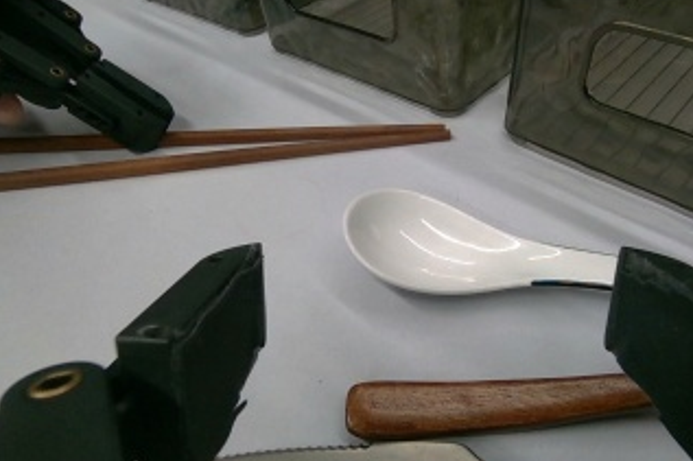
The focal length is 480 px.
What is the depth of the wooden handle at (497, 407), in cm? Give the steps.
Actual size ≈ 1.3 cm
Edge pixels: (497, 380), (498, 428)
Apparent size = √((498 − 497)² + (428 − 380)²) = 48 px
Distance from the camera = focal length × actual size / apparent size = 480 × 1.3 / 48 = 13.0 cm
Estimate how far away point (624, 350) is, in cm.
9.1
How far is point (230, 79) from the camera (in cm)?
28.8
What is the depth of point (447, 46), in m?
0.214
